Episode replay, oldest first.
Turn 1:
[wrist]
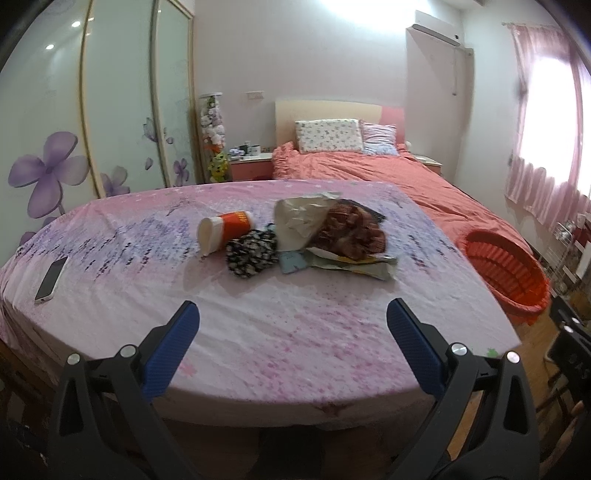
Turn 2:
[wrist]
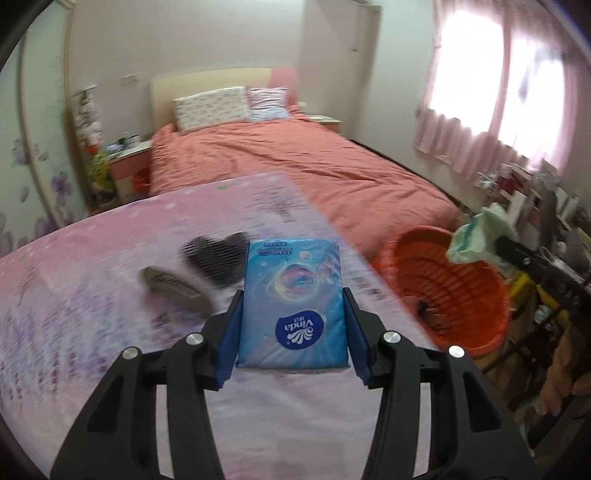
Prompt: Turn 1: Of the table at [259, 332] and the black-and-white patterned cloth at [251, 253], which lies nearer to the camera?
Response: The table

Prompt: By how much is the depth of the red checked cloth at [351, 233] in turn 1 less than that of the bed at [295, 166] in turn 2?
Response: 33.5 inches

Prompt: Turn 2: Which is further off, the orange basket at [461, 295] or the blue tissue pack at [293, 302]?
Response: The orange basket

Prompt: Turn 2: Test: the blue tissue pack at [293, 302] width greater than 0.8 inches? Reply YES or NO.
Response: YES

